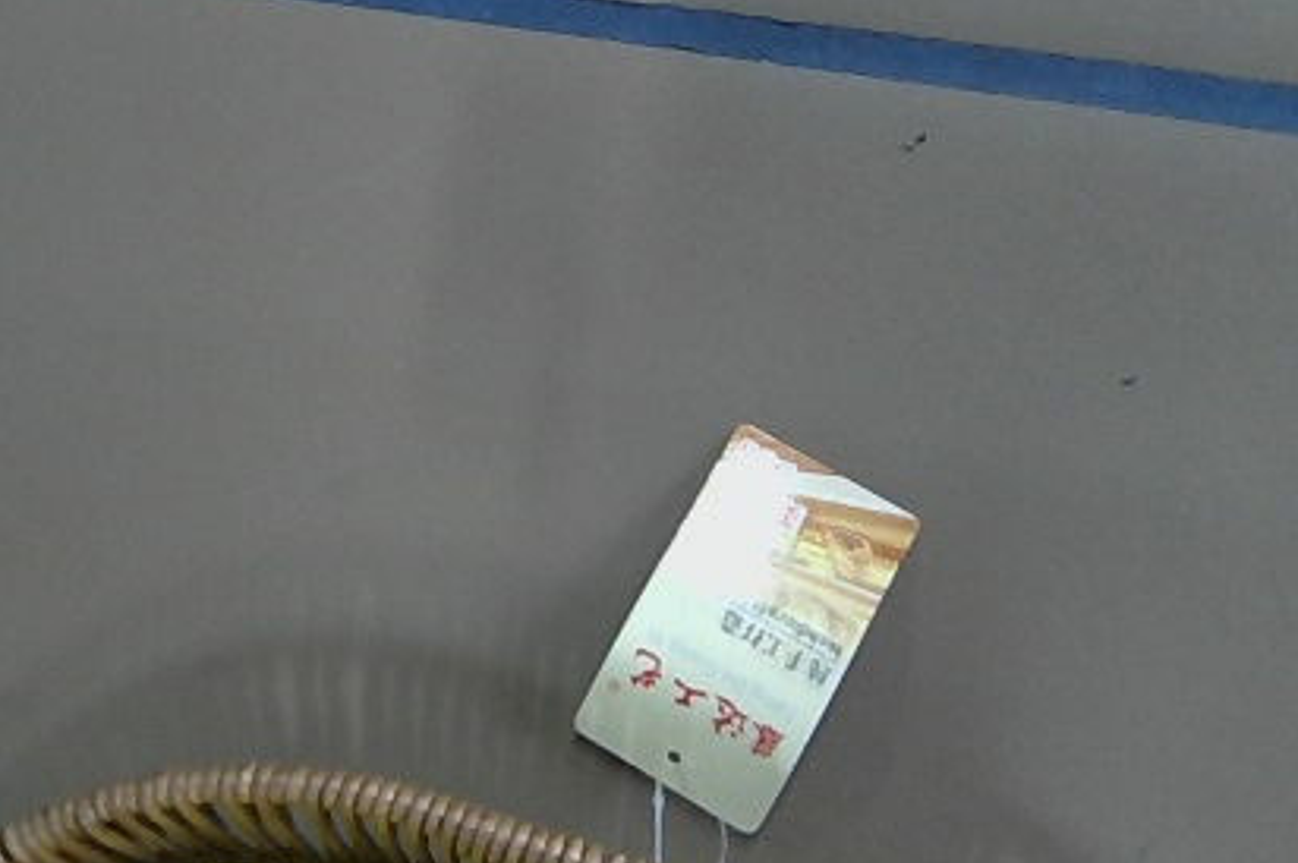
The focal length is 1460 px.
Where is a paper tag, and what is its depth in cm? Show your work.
Position in the image: (738, 640)
Endpoints: (662, 779), (833, 470)
Apparent size = sqrt((833 - 662)**2 + (779 - 470)**2) = 353 px
Actual size ~ 7.1 cm
Distance = focal length * actual size / apparent size = 1460 * 7.1 / 353 = 29.4 cm
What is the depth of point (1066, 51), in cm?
30.3
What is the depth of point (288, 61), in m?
0.329
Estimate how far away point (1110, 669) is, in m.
0.290
